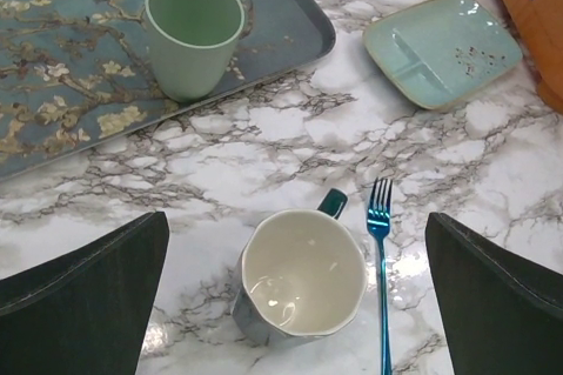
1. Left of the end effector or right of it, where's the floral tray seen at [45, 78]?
Left, that's it.
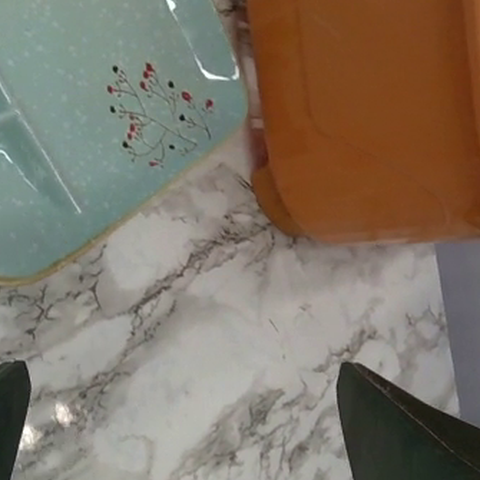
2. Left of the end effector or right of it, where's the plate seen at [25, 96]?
Left, that's it.
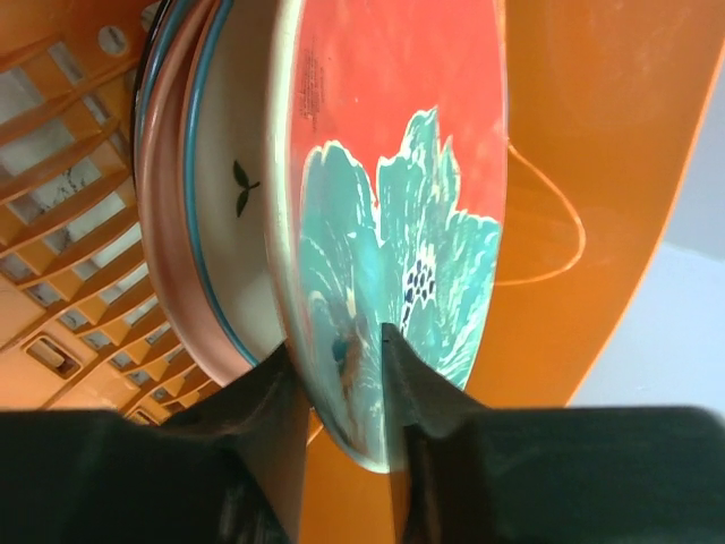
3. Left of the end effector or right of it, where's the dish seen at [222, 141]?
Left, that's it.
